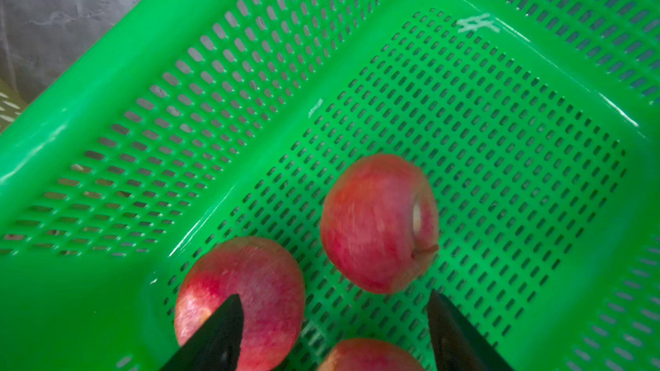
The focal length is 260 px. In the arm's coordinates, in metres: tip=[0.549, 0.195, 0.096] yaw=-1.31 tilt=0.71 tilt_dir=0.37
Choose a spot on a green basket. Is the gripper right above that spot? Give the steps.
Green basket: pixel (538, 132)
Spot straight below the gripper: (348, 275)
Error right in the image ≈ 0.124 m
Error up in the image ≈ 0.085 m
Image right, in the arm's axes = (cos(yaw), sin(yaw)) = (cos(-1.31), sin(-1.31)) = (0.258, -0.966)
Image up, in the arm's axes = (-sin(yaw), cos(yaw)) = (0.966, 0.258)
Move = error right × image right + error up × image up = 0.124 × (0.258, -0.966) + 0.085 × (0.966, 0.258) = (0.114, -0.098) m
Goal = tip + move = (0.549, 0.195) + (0.114, -0.098) = (0.663, 0.097) m
Distance to move = √(0.114² + (-0.098)²) = 0.150 m
Lined up (within 0.02 m)? 0.150 ≥ 0.02, so no
